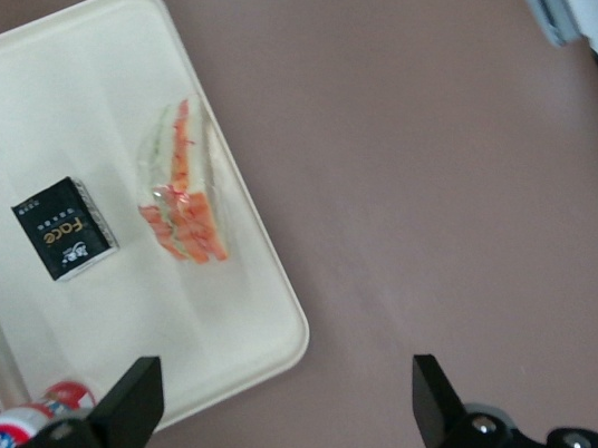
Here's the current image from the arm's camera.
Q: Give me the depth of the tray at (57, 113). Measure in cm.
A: Depth: 39.7 centimeters.
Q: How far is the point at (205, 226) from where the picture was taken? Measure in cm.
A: Somewhere near 33.8 centimeters.
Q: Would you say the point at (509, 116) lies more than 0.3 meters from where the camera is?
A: Yes.
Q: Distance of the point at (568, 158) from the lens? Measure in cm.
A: Approximately 40.4 centimeters.
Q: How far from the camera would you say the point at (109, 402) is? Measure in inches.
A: Depth: 4.4 inches.
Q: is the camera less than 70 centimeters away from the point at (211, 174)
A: Yes.
